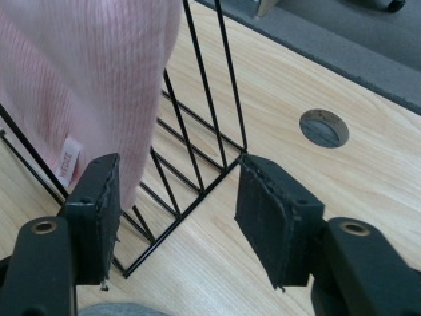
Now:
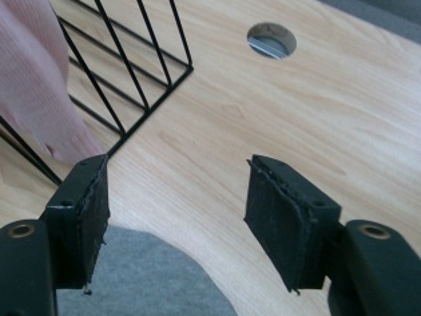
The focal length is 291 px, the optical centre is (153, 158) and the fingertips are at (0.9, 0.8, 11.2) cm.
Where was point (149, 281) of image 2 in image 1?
out of view
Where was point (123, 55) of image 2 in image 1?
[186, 137]
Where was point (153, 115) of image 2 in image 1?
[207, 198]
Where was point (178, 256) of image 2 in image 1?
out of view
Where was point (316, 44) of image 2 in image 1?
[369, 136]
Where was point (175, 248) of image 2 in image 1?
out of view
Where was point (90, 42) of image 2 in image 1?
[158, 123]
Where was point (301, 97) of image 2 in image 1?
[354, 191]
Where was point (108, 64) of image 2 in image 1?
[171, 145]
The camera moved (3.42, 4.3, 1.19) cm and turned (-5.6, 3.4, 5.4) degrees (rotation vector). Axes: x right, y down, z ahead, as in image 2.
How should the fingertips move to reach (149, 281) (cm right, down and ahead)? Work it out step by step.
In image 1: out of view, so can't triangulate
Depth ~ 19.1 cm
Right of the camera = (x - centre x) * depth / focal length = (149 - 153) * 19.1 / 291 = -0.3 cm
Down from the camera = (y - centre y) * depth / focal length = (281 - 158) * 19.1 / 291 = 8.1 cm
From the fingertips = (right, down, depth) - fingertips = (-0.3, 8.1, 19.1) - (0.9, 0.8, 11.2) = (-1.2, 7.3, 7.9) cm
Between the fingers? no
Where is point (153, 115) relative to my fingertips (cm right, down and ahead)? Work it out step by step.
In image 1: (207, 198)
Lens distortion: small
With the camera's turn undone = (207, 198) rotated by (5.6, -3.4, -5.4) degrees = (191, 165)
Parallax in y = 165 - 115 = 50 px
Pixels from centre = 165 - 158 = 7 px
Depth = (focal length * move down - pixels from centre * move ahead) / parallax = (291 * 4.3 - 7 * 1.19) / 50 = (1251.3 - 8.33) / 50 = 1242.97 / 50 = 24.9 cm
Right of the camera = (x - centre x) * depth / focal length = (153 - 153) * 24.9 / 291 = 0.0 cm
Down from the camera = (y - centre y) * depth / focal length = (115 - 158) * 24.9 / 291 = -3.7 cm
From the fingertips = (right, down, depth) - fingertips = (0.0, -3.7, 24.9) - (0.9, 0.8, 11.2) = (-0.9, -4.5, 13.7) cm
Between the fingers? no
